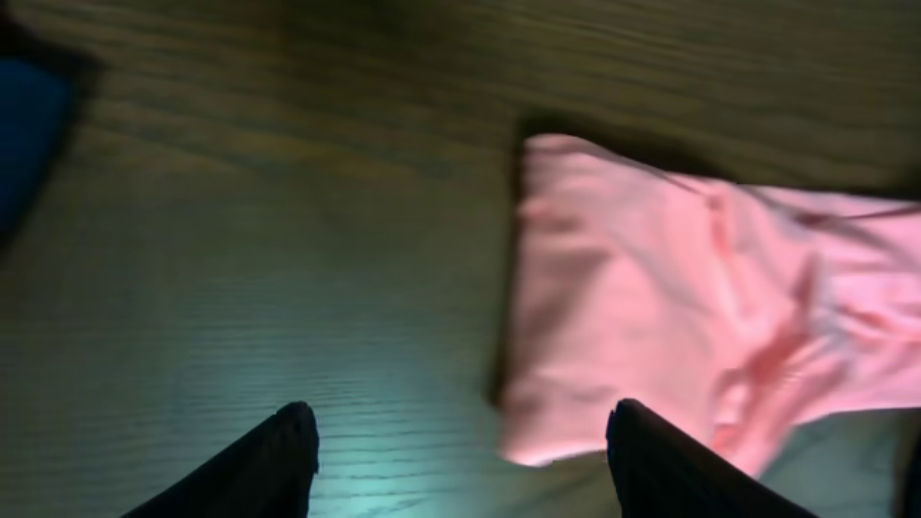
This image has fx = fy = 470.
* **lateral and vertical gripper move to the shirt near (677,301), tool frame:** right: 137mm; down: 83mm
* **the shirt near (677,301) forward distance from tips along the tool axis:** 186mm
